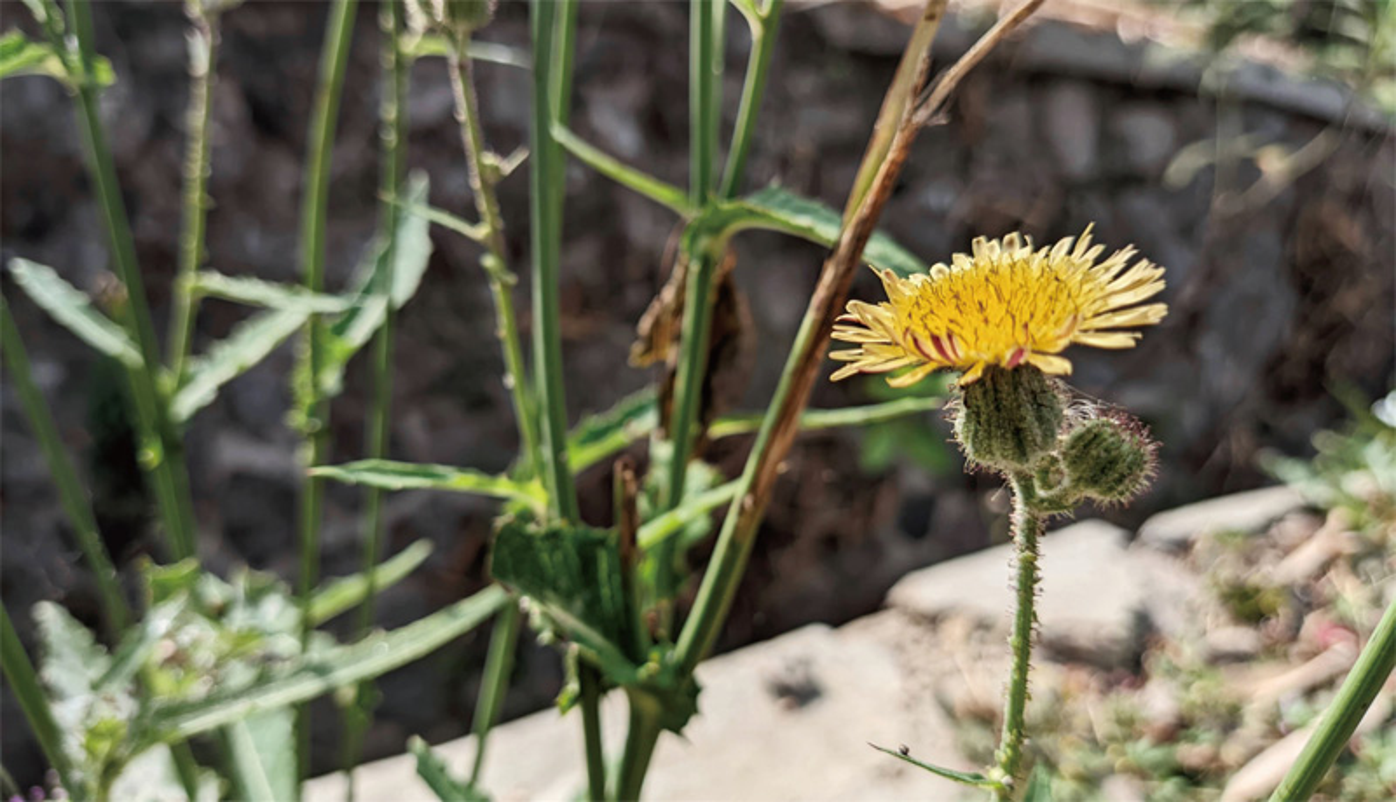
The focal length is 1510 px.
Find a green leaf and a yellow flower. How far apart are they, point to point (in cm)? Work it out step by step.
Green leaf: pixel (325, 670), depth ≈ 24.6 cm
Yellow flower: pixel (1000, 311), depth ≈ 19.2 cm
Offset in the image plane ≈ 11.3 cm
Depth offset = 24.6 − 19.2 = 5.4 cm
Straight-line distance = √(offset in the image plane² + depth offset²) = √(11.3² + 5.4²) = 12.5 cm
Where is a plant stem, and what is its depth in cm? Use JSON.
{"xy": [496, 250], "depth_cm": 24.8}
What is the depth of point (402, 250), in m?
0.280
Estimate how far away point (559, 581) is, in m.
0.237
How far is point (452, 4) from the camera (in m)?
0.233
